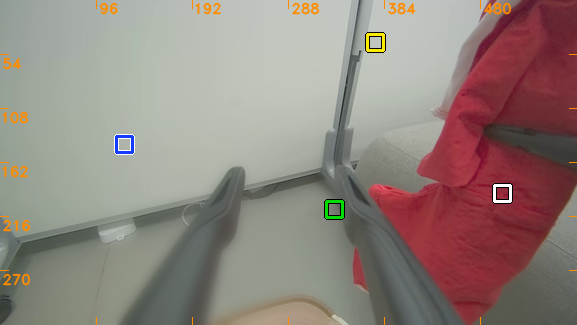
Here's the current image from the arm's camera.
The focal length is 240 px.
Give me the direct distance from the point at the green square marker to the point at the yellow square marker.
Approx. 57.8 cm.
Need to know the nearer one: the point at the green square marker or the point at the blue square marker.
The point at the blue square marker.
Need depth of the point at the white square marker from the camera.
Approx. 16.6 cm.
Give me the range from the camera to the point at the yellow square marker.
Approx. 75.4 cm.
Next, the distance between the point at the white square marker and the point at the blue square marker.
Approx. 71.3 cm.
